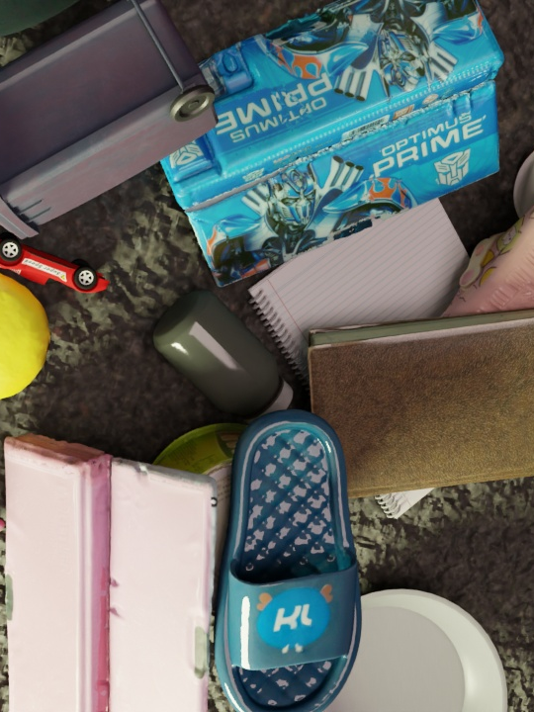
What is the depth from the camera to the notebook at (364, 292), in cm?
75.3
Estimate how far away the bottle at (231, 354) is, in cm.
68.2
